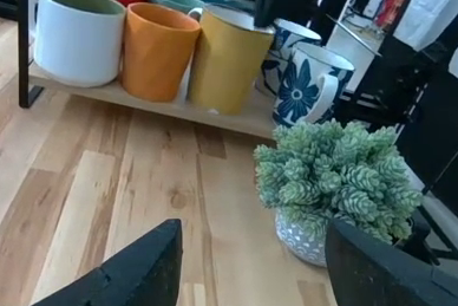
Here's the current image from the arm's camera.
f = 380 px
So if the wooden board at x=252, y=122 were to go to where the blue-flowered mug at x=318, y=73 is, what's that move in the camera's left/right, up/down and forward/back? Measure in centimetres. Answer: 7.7 cm right, 5.2 cm up, 5.6 cm back.
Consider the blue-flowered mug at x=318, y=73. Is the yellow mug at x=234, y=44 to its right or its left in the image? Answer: Left.
